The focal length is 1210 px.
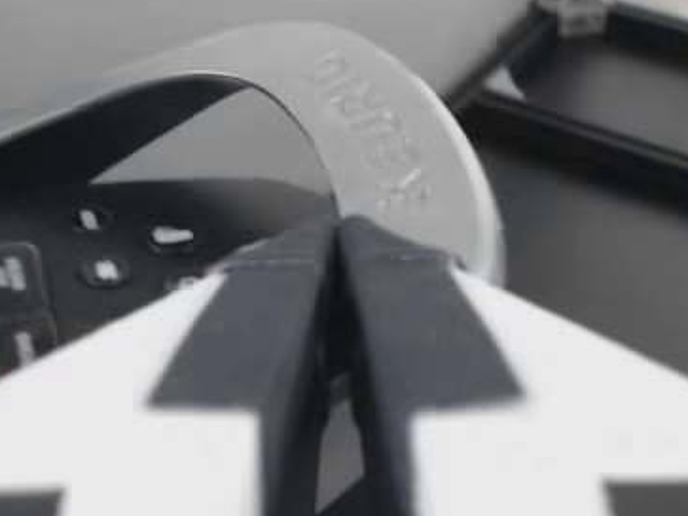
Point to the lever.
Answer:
(370, 124)

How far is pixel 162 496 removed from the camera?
61 mm

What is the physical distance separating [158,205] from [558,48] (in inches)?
20.17

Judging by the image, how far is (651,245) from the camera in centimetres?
58.2

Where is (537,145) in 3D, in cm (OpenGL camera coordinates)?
(10.2, 6.0, -63.5)

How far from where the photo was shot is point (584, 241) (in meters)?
0.58

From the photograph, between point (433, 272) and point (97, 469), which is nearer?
point (97, 469)

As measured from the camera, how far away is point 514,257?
576mm

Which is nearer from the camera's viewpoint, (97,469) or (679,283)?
(97,469)

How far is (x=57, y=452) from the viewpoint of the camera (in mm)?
65

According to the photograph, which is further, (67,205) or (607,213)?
(607,213)

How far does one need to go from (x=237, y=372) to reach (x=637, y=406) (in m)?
0.03

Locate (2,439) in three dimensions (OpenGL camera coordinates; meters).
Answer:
(-0.019, -0.010, -0.067)

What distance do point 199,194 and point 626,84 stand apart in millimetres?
488

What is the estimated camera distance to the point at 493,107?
634 millimetres

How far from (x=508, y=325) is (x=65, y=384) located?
31 mm

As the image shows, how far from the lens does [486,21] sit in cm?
68.5

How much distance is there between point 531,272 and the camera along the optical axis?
568 millimetres
